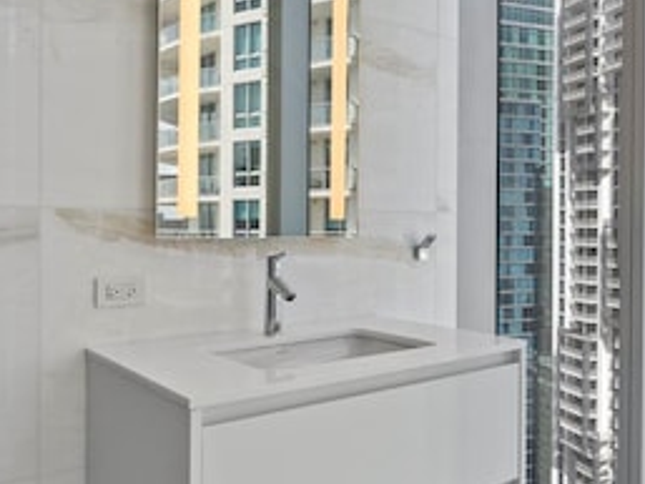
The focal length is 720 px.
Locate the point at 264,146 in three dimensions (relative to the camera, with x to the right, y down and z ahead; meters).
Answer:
(-0.14, -0.25, 1.94)

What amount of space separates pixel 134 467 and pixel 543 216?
142 centimetres

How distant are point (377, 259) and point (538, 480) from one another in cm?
89

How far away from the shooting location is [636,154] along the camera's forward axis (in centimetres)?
152

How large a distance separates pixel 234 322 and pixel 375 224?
534 mm

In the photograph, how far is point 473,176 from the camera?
241 centimetres

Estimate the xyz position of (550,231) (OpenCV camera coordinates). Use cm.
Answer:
(72, -3, 217)

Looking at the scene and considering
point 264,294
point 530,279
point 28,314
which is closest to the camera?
point 28,314

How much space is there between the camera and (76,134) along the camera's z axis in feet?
5.58

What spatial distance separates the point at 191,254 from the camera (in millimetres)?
1836

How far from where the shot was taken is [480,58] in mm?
2426

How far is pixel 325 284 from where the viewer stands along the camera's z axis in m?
2.05

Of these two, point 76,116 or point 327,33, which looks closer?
point 76,116

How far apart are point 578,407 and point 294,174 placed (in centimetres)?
104

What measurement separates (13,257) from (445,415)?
0.99 m

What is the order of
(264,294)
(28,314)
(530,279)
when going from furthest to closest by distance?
(530,279) → (264,294) → (28,314)

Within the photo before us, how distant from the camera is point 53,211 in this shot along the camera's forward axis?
5.48ft

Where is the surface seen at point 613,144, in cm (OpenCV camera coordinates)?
(78, -26, 185)

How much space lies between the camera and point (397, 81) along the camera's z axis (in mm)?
2217

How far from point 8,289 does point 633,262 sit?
1347 mm

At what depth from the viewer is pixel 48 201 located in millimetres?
1665

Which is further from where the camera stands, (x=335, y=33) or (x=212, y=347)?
(x=335, y=33)

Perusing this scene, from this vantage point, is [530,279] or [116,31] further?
[530,279]
